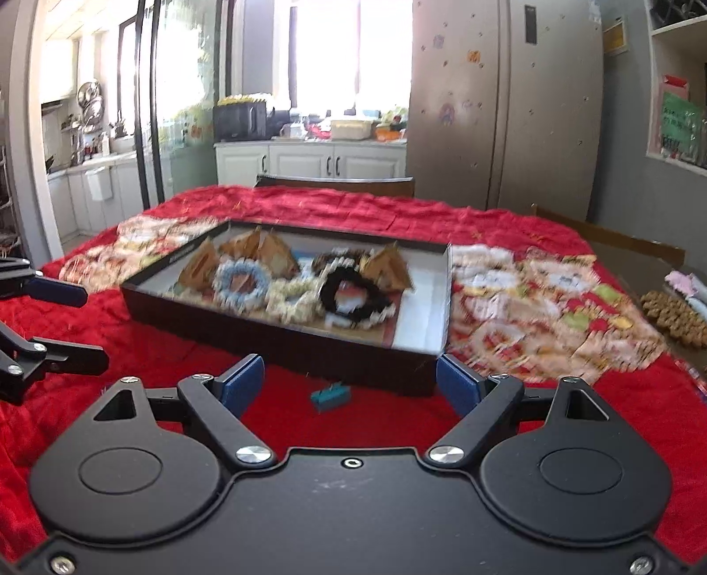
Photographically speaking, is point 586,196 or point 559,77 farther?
point 586,196

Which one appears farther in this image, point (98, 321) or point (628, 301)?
point (628, 301)

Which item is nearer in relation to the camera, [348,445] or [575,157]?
[348,445]

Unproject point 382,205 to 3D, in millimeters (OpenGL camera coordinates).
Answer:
(62, 146, -648)

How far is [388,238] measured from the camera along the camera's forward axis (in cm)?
40.9

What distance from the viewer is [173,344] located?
269 mm

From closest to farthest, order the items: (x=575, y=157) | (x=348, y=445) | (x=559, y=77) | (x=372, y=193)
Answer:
(x=348, y=445), (x=372, y=193), (x=559, y=77), (x=575, y=157)

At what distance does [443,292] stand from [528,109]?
128.8 cm

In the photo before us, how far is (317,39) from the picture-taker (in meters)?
1.967

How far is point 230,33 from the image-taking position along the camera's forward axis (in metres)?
1.902

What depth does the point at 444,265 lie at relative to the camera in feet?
1.282

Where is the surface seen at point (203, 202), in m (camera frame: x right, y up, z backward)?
(-0.331, 0.169, -0.675)

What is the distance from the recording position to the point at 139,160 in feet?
5.228

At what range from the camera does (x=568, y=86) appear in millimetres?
1028

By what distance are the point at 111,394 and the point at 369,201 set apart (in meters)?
0.643

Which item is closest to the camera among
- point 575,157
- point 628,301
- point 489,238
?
point 628,301

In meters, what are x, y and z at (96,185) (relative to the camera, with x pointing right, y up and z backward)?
(-2.284, 0.827, -2.213)

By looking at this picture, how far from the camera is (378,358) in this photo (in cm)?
22.0

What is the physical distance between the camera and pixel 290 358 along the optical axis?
245mm

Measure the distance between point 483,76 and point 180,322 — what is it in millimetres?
1453

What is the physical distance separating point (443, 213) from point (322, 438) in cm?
52.8

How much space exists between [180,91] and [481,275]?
229.9cm
